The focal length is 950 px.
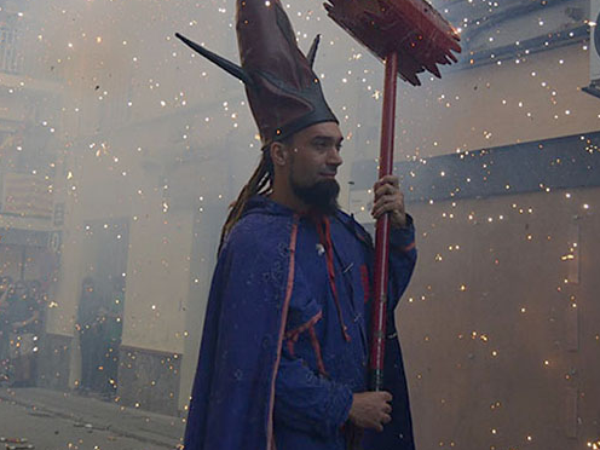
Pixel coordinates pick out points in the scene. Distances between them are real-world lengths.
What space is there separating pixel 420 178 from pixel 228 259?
7.65m

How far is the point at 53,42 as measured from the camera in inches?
889

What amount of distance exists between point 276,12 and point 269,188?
62 centimetres

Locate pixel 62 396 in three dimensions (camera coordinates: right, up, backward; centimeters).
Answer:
(-385, -276, -1552)

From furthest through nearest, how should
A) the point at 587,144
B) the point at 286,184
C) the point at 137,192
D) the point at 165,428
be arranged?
the point at 137,192 → the point at 165,428 → the point at 587,144 → the point at 286,184

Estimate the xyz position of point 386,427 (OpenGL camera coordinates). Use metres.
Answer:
(0.29, -0.67, -3.18)

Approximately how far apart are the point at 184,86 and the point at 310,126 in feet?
38.5

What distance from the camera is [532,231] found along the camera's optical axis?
29.6 feet

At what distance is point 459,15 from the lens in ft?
32.5

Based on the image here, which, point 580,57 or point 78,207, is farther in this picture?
point 78,207

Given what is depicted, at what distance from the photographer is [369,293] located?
314cm

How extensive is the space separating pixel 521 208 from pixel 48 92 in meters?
21.1

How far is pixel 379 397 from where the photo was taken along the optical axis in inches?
111

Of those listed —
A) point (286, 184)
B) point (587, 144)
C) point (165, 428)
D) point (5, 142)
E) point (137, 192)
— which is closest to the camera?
point (286, 184)

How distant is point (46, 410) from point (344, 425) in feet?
36.1

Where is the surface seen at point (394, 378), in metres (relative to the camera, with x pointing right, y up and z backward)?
(0.31, -0.50, -3.15)

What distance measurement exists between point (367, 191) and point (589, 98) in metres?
2.96

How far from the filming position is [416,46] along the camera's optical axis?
133 inches

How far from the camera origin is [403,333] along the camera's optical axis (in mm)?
10423

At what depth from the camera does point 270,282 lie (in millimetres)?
2762

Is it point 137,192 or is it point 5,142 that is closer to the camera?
point 137,192

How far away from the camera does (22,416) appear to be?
12.3 meters
